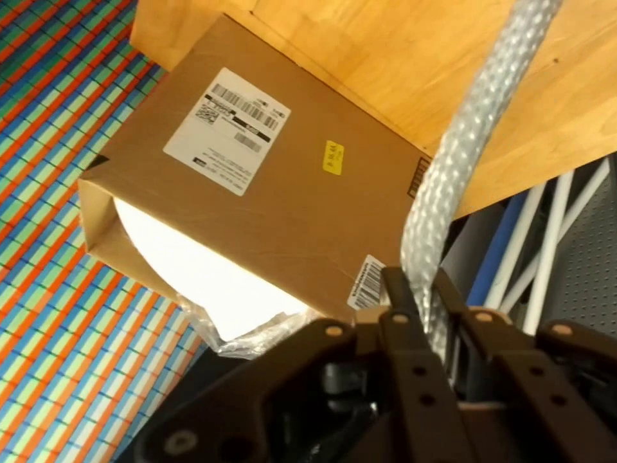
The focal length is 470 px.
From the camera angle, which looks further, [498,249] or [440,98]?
[498,249]

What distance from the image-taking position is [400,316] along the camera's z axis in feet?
0.417

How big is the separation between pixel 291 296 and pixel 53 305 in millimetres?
553

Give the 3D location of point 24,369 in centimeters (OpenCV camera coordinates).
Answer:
(-48.4, 23.6, 82.8)

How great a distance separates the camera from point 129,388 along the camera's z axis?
35.32 inches

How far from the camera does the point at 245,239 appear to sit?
1.773 ft

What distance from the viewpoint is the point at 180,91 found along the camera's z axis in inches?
22.74

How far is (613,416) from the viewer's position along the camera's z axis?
0.339ft

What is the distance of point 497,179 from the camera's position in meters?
0.693

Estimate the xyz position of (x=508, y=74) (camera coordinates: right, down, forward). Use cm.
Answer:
(6.0, -4.7, 13.8)

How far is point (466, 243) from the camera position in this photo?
4.982ft

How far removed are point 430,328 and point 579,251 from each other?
49.61 inches

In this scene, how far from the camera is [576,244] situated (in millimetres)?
1239

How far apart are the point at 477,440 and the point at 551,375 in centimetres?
2.3

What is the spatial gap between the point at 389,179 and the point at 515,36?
0.527 meters

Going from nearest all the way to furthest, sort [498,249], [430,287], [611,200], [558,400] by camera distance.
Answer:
[558,400] < [430,287] < [611,200] < [498,249]

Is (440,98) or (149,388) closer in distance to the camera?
(440,98)

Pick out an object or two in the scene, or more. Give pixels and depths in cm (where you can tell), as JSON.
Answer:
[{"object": "white rope", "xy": [475, 122]}, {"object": "open cardboard box", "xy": [301, 225], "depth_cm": 57.7}]
